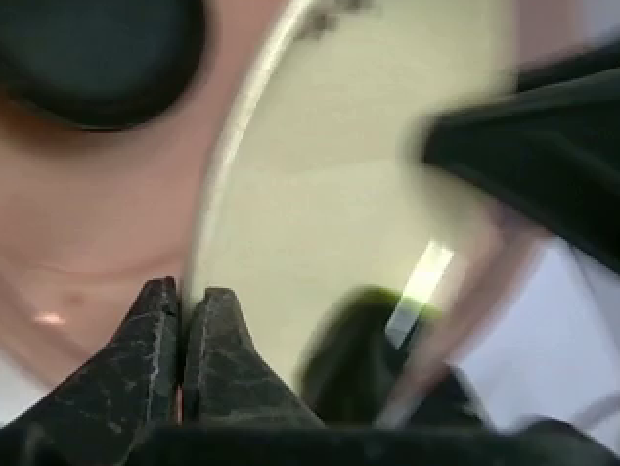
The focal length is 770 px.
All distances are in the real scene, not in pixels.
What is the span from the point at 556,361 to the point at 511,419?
83 millimetres

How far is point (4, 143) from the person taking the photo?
0.37m

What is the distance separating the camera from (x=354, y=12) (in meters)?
0.17

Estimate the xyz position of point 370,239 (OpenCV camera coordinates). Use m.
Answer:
(0.016, 0.002, 0.218)

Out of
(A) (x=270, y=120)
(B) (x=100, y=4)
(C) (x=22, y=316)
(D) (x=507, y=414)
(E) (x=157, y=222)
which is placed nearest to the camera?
(A) (x=270, y=120)

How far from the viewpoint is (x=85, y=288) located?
15.57 inches

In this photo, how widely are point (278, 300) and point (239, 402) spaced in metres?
0.10

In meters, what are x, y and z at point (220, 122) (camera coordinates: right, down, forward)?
(-0.056, -0.068, 0.470)

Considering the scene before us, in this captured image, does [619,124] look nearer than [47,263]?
Yes

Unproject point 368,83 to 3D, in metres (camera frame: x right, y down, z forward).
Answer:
(0.014, -0.037, 0.192)

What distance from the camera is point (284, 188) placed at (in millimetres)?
177

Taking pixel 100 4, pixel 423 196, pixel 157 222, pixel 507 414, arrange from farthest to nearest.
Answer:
pixel 507 414 → pixel 157 222 → pixel 100 4 → pixel 423 196

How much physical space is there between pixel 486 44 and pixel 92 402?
0.542ft

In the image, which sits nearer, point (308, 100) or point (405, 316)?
point (308, 100)

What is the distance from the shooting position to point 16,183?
376 millimetres

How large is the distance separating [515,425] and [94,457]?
0.61m

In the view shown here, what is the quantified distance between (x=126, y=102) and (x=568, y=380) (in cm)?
47.6

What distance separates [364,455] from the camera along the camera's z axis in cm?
3.4

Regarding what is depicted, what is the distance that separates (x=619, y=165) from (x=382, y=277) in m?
0.07

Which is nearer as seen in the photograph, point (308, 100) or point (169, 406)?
point (169, 406)

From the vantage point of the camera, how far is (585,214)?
0.23m

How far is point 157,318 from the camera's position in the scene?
0.393ft

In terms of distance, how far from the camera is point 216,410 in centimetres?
8.5
